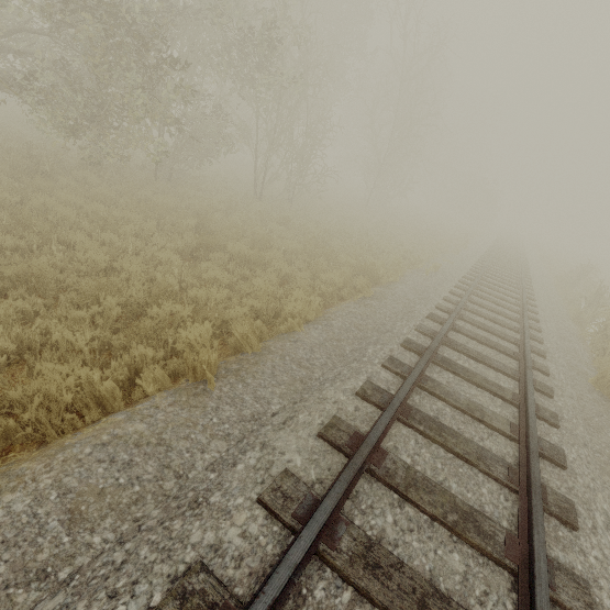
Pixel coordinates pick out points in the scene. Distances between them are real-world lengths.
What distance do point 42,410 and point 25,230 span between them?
527 cm

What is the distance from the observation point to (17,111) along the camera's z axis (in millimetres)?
18861

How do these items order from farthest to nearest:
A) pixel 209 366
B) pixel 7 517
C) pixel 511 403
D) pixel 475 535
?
pixel 511 403
pixel 209 366
pixel 475 535
pixel 7 517

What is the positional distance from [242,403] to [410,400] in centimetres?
225

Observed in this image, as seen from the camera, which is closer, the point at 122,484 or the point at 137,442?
the point at 122,484

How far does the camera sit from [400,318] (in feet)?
24.6

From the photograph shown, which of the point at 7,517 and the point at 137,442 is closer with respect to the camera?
the point at 7,517

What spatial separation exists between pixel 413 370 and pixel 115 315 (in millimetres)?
4237

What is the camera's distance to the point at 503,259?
809 inches

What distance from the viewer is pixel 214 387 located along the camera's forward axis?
4.06 metres

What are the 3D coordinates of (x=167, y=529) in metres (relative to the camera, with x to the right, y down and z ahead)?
(-0.96, 1.56, 2.45)

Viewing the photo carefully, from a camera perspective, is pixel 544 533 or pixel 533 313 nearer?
pixel 544 533

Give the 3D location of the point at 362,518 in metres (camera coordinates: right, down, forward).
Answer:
(0.48, 1.77, 2.94)

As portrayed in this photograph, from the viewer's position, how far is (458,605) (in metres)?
2.49

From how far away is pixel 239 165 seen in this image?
28.7 metres

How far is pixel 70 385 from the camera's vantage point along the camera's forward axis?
11.2ft

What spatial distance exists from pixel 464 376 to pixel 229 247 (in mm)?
5886

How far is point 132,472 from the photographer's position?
287 cm

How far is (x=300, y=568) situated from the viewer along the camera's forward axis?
2374mm

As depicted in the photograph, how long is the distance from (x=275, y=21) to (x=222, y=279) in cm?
877

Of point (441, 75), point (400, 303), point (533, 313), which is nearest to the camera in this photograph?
point (400, 303)

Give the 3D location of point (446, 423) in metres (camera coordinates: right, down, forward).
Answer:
(1.79, 1.49, 4.46)

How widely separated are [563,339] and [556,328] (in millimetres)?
1004
